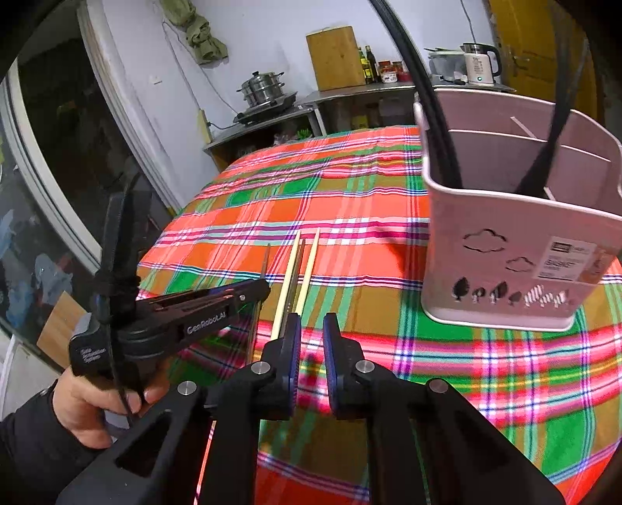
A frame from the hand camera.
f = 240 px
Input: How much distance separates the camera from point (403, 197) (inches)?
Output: 10.4 in
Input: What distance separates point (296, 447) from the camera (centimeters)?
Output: 12.4 cm
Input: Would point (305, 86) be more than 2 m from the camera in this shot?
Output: No
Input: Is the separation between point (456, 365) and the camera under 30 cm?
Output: Yes
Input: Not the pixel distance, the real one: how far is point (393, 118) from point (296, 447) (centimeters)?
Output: 159.7 cm
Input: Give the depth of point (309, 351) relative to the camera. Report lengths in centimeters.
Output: 17.5 cm
